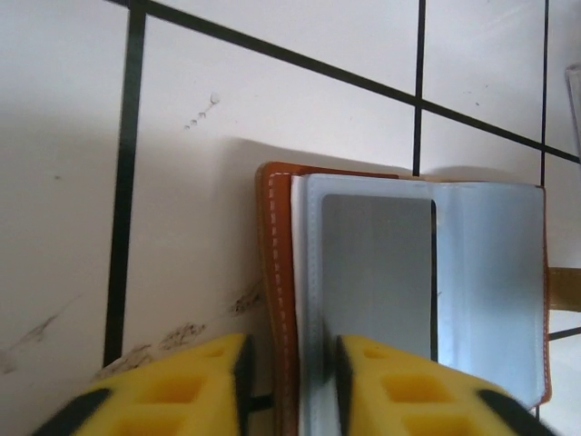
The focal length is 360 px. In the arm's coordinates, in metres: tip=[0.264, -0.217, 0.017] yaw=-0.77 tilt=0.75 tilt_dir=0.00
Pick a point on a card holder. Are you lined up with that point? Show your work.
Card holder: at (273, 273)
Spot straight below the gripper: (294, 350)
Error right in the picture: about -0.007 m
Error up in the picture: about 0.021 m
Picture right, in the arm's axes = (cos(yaw), sin(yaw)) = (cos(-0.77), sin(-0.77)) = (0.718, -0.696)
Picture up, in the arm's axes = (-sin(yaw), cos(yaw)) = (0.696, 0.718)
Move = error right * picture right + error up * picture up = -0.007 * (0.718, -0.696) + 0.021 * (0.696, 0.718) = (0.010, 0.020) m
Target = tip + move = (0.264, -0.217) + (0.010, 0.020) = (0.274, -0.197) m
Distance to move = sqrt(0.010^2 + 0.020^2) = 0.022 m
Lined up (within 0.02 m)? 0.022 >= 0.02, so no
